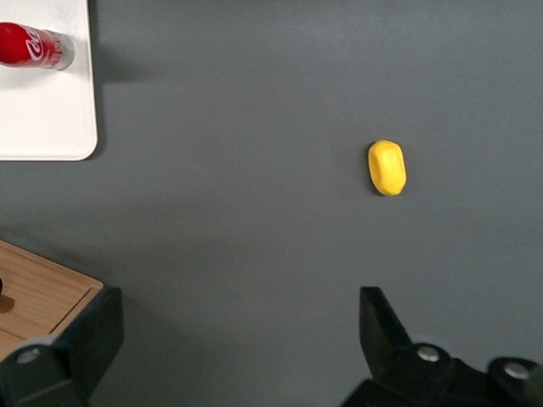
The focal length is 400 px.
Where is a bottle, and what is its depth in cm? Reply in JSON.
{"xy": [12, 44], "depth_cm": 44.1}
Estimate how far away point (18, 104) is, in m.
0.588
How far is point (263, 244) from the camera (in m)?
0.628
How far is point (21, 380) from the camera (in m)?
0.086
